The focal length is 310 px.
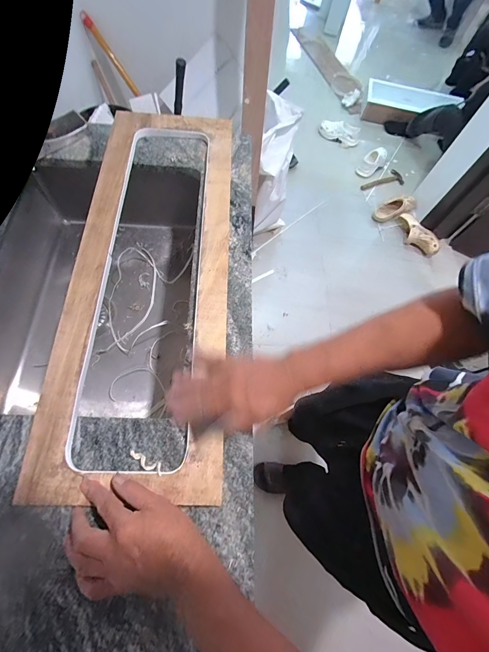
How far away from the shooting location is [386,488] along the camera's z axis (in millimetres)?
360

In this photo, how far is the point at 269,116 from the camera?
118.6 cm

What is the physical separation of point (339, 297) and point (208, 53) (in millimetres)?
1212

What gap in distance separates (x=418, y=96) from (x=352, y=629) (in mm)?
2703

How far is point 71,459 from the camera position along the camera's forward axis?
0.388 metres

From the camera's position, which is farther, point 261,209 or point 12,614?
point 261,209

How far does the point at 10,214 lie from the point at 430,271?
1756 mm

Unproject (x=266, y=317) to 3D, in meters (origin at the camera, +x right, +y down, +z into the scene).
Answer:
(0.101, -0.044, 1.457)

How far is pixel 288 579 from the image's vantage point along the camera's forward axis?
118.6 cm

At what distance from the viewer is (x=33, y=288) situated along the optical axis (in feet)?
2.222

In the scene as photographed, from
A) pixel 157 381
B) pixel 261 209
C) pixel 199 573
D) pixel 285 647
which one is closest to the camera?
pixel 285 647

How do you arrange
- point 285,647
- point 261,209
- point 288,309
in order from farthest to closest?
point 288,309 > point 261,209 > point 285,647

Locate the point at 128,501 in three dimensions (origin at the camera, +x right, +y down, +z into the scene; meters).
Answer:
(-0.134, 0.200, 0.360)

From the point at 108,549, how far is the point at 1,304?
21.84 inches

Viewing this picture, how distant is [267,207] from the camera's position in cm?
138.5

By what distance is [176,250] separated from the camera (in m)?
0.771

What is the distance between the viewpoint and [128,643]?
1.098 feet

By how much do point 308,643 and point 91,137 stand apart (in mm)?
1598

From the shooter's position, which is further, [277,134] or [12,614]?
[277,134]

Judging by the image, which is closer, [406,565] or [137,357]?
[406,565]

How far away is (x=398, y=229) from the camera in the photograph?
1656mm

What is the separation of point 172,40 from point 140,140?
33.32 inches

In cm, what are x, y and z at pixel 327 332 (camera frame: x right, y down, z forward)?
(42.4, 2.9, 160.2)
